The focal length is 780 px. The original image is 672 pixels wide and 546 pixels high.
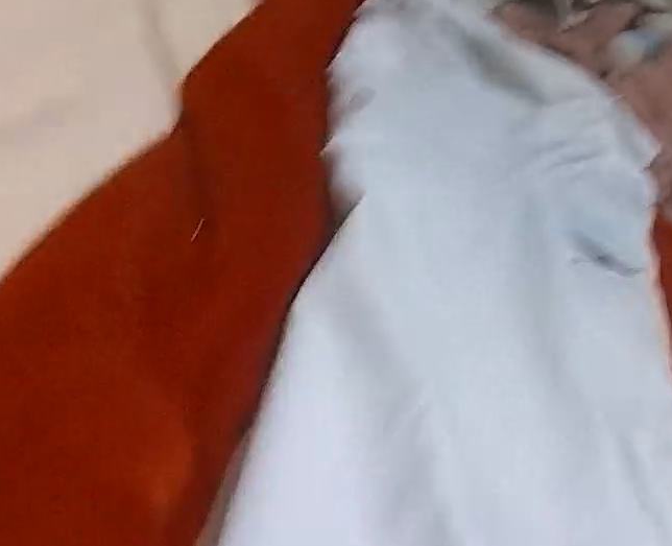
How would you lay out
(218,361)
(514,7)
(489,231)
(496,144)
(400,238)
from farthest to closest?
(514,7)
(496,144)
(489,231)
(400,238)
(218,361)

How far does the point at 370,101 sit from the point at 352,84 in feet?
0.06

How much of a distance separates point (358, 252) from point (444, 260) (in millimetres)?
66

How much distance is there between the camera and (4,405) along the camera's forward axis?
0.560ft

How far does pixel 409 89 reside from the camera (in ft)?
1.56

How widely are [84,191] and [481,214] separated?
24.1cm

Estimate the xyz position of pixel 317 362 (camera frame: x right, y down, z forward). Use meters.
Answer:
(-0.006, 0.029, 0.249)

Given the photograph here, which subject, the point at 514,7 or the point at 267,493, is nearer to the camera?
the point at 267,493

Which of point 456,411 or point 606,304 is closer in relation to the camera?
point 456,411

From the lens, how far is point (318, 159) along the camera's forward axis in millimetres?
347

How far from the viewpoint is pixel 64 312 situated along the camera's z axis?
20.1 cm

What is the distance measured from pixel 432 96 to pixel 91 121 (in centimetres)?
27.1

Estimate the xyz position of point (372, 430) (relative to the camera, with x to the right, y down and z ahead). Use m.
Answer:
(0.012, 0.050, 0.247)

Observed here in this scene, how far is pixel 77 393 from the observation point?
18.8 centimetres

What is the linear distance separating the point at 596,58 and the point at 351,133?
3.303 feet

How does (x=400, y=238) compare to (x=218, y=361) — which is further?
(x=400, y=238)

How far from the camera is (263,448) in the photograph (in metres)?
0.21

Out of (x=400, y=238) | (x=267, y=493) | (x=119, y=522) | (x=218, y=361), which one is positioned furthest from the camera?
(x=400, y=238)

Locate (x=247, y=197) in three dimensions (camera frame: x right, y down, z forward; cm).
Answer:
(-3.3, -2.9, 29.4)

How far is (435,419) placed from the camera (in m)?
0.27

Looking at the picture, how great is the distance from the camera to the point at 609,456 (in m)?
0.34

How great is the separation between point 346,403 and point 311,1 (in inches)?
12.83

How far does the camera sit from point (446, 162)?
43.6cm
